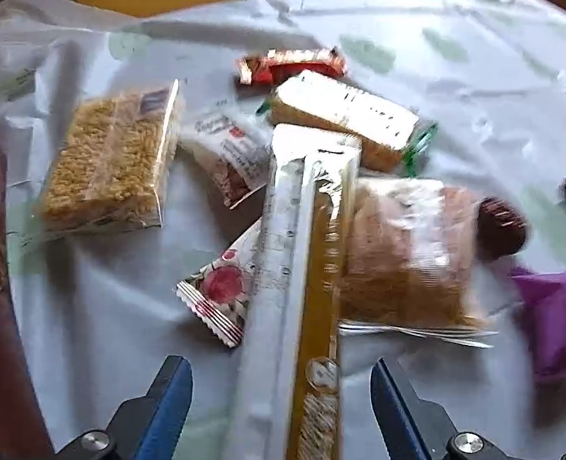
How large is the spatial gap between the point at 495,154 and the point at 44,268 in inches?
11.32

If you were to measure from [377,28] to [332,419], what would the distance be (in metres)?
0.361

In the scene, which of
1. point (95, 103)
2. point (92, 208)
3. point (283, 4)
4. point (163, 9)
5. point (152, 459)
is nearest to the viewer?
point (152, 459)

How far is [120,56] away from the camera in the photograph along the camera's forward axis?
11.48 inches

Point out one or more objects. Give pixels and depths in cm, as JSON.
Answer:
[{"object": "rice-crisp bar", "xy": [110, 165], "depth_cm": 18.9}, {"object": "long white-and-gold bar", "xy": [296, 313], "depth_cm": 14.3}]

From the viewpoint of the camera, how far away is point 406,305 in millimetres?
157

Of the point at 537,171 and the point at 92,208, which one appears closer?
the point at 92,208

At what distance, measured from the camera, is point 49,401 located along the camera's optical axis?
0.139 metres

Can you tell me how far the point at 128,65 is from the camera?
0.287m

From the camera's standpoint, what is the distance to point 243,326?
154 mm

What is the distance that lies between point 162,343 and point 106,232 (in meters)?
0.069

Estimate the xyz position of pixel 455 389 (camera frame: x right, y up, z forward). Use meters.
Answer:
(0.073, -0.066, 0.145)

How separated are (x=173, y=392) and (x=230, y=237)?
105 millimetres

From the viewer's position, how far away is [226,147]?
20.5cm

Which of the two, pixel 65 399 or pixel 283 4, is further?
pixel 283 4

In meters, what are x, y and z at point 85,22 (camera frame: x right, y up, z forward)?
(-0.366, 0.399, 0.602)

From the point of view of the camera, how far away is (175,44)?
31.3 centimetres

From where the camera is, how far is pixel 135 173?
0.605 ft
